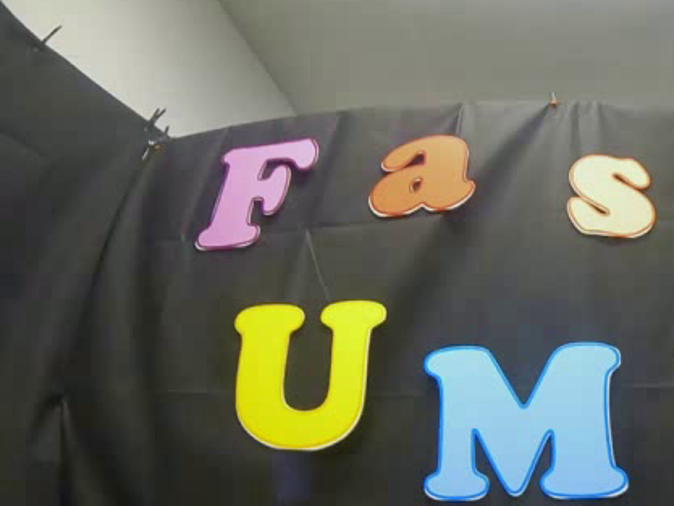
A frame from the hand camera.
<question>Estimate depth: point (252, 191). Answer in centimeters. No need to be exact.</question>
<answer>135 cm.</answer>
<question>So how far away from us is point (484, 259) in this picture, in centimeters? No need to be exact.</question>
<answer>104 cm.</answer>
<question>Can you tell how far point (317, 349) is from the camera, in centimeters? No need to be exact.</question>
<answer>105 cm.</answer>
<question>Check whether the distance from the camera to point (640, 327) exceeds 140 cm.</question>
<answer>No.</answer>
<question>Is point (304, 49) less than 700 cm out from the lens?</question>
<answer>Yes.</answer>
